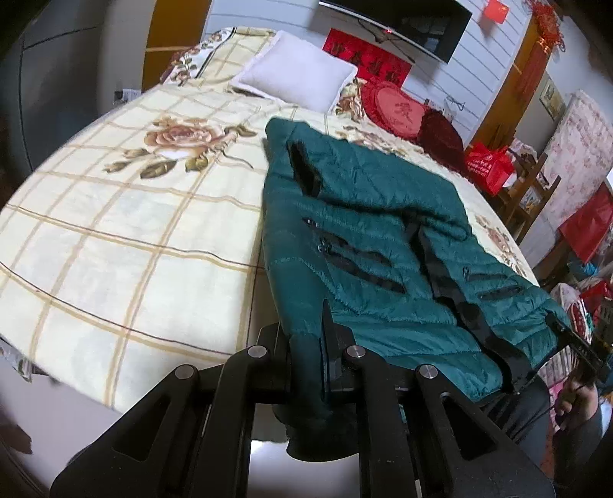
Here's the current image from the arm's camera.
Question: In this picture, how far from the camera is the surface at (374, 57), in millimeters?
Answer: 884 mm.

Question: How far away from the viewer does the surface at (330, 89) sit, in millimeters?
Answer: 750 mm.

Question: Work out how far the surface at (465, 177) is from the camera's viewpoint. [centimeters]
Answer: 106.1 cm.

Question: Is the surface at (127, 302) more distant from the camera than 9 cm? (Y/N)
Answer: Y.

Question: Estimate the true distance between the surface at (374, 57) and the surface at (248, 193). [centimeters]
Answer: 118.2 cm.

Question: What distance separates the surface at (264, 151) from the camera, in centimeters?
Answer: 41.1 cm.

